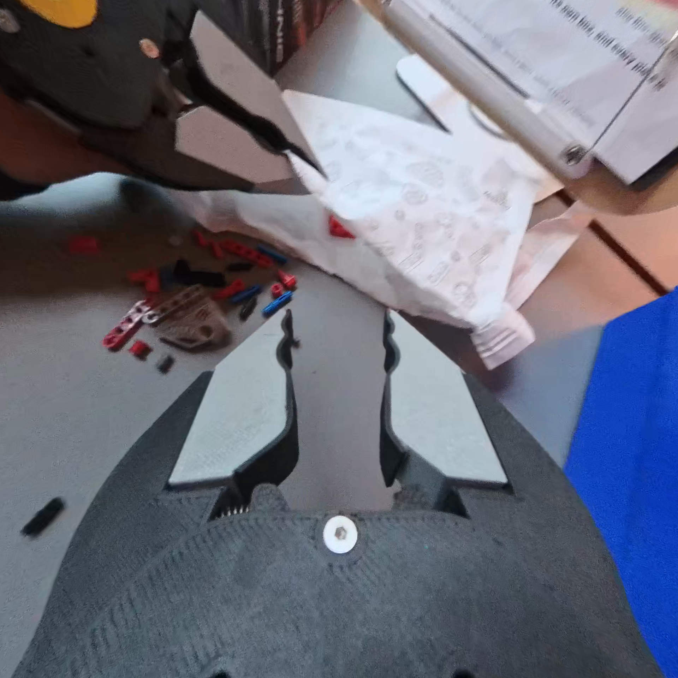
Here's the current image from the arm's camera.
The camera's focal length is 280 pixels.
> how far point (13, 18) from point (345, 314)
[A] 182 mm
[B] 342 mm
[A]
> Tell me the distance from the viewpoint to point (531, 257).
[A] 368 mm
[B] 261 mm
[B]
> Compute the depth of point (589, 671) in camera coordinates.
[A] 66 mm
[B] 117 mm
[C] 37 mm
[C]
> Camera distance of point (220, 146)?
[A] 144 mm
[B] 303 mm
[A]
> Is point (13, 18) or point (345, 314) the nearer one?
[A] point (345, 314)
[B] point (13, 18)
[B]
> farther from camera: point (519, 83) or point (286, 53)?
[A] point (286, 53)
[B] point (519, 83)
[A]
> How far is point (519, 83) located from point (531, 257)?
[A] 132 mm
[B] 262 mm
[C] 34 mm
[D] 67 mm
[A]
